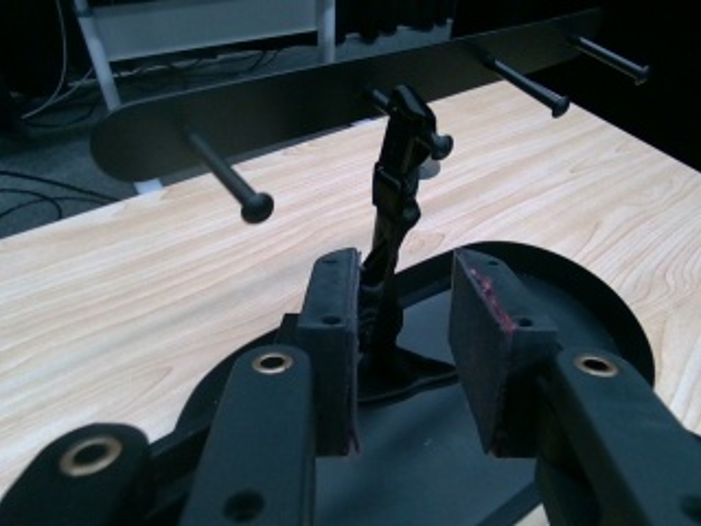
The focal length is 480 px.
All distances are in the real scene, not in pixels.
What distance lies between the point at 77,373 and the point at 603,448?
0.310 metres

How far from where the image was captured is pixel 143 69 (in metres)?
1.824

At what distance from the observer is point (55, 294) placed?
33.0cm

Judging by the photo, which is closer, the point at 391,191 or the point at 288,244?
the point at 391,191

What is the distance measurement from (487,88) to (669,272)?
0.308 m

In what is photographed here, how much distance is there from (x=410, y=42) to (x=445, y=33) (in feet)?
0.754

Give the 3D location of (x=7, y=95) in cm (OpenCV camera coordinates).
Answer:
(-88.1, -43.1, 123.1)

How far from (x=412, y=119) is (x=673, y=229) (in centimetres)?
37.5

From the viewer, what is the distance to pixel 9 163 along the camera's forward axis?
56.52 inches

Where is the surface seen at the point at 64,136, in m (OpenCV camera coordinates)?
(-0.922, -0.407, 1.544)

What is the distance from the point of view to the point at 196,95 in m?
0.132

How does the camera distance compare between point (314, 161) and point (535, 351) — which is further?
point (314, 161)

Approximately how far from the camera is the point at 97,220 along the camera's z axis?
1.253 ft

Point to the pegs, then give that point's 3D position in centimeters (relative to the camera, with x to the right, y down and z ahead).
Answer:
[228,180], at (-3.1, -2.1, 12.3)

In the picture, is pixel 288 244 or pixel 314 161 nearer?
pixel 288 244

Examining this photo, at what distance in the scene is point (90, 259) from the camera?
1.158ft

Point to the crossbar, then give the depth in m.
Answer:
[334, 93], 0.160 m

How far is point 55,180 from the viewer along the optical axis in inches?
55.13

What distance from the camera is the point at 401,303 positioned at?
1.092 ft
